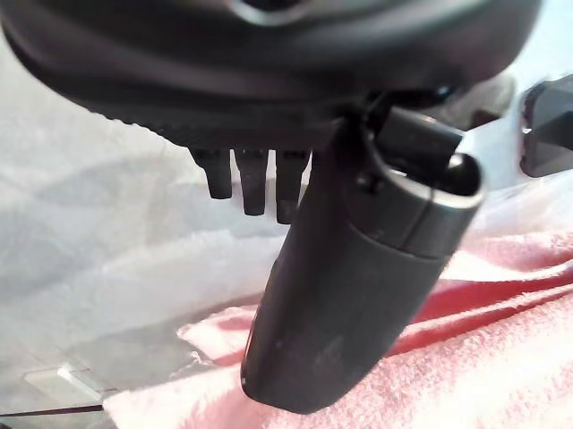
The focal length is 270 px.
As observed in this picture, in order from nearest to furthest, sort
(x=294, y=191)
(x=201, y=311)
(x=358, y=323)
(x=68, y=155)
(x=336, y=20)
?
(x=336, y=20) → (x=358, y=323) → (x=294, y=191) → (x=68, y=155) → (x=201, y=311)

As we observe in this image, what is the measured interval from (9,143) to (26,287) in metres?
0.161

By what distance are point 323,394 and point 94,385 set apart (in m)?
0.430

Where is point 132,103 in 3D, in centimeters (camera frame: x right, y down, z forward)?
(-3.0, -2.3, 5.2)

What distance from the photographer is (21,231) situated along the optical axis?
0.223m

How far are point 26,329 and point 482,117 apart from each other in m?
0.448

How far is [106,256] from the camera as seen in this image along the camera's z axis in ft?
0.750

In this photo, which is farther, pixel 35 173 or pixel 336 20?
pixel 35 173

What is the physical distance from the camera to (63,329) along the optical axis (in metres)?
0.299

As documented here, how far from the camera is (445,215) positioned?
52 mm

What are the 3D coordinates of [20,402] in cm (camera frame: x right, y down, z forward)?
(-45.6, 30.6, 44.6)

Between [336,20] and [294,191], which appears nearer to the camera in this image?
[336,20]

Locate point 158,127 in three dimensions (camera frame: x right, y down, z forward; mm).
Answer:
(-30, -22, 62)

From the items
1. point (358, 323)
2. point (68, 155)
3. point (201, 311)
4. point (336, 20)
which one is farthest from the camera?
point (201, 311)

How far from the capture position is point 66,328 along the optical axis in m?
0.297

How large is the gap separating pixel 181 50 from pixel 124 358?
0.379 metres

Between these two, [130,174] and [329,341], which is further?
[130,174]

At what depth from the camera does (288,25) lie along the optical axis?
3.8 cm

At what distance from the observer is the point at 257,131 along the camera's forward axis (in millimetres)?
62

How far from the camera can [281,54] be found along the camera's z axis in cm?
4.1

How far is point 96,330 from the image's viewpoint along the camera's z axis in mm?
291

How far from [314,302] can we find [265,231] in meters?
0.129

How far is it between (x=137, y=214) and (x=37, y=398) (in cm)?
46.3
